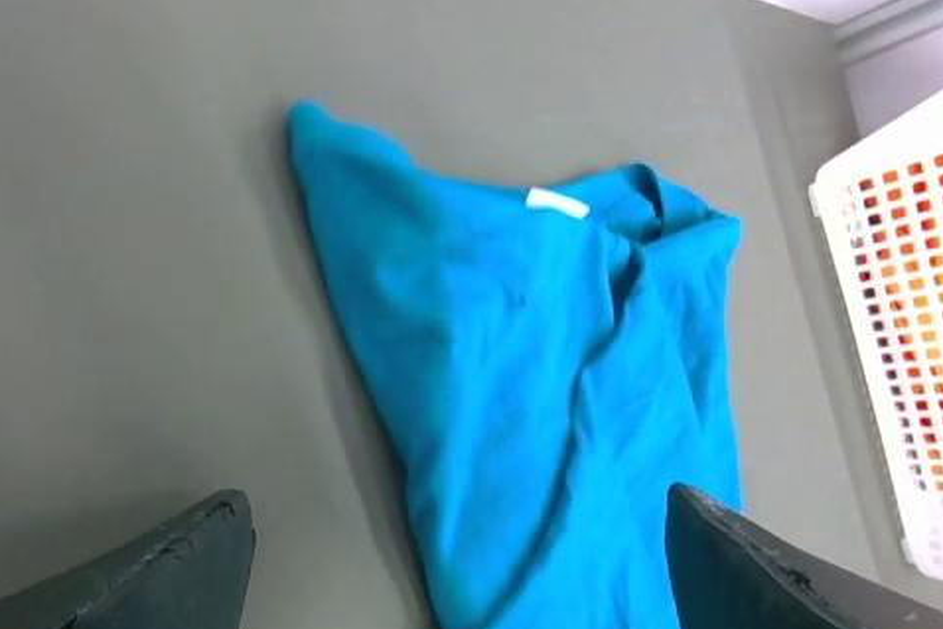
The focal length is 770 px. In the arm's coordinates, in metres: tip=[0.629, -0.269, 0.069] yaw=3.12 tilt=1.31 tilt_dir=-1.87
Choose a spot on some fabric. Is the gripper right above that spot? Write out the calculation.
Fabric: at (539, 348)
Where the gripper would land: (338, 529)
Error right in the image ≈ 0.044 m
Error up in the image ≈ 0.051 m
Image right, in the arm's axes = (cos(yaw), sin(yaw)) = (cos(3.12), sin(3.12)) = (-1.000, 0.022)
Image up, in the arm's axes = (-sin(yaw), cos(yaw)) = (-0.022, -1.000)
Move = error right · image right + error up · image up = 0.044 · (-1.000, 0.022) + 0.051 · (-0.022, -1.000) = (-0.045, -0.050) m
Goal = tip + move = (0.629, -0.269) + (-0.045, -0.050) = (0.584, -0.319) m
Distance to move = √((-0.045)² + (-0.050)²) = 0.067 m
Lined up (within 0.02 m)? 0.067 ≥ 0.02, so no
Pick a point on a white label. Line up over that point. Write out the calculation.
White label: at (539, 198)
Where the gripper would land: (338, 529)
Error right in the image ≈ 0.041 m
Error up in the image ≈ 0.094 m
Image right, in the arm's axes = (cos(yaw), sin(yaw)) = (cos(3.12), sin(3.12)) = (-1.000, 0.022)
Image up, in the arm's axes = (-sin(yaw), cos(yaw)) = (-0.022, -1.000)
Move = error right · image right + error up · image up = 0.041 · (-1.000, 0.022) + 0.094 · (-0.022, -1.000) = (-0.043, -0.093) m
Goal = tip + move = (0.629, -0.269) + (-0.043, -0.093) = (0.586, -0.362) m
Distance to move = √((-0.043)² + (-0.093)²) = 0.102 m
Lined up before the move (within 0.02 m)? 0.102 ≥ 0.02, so no
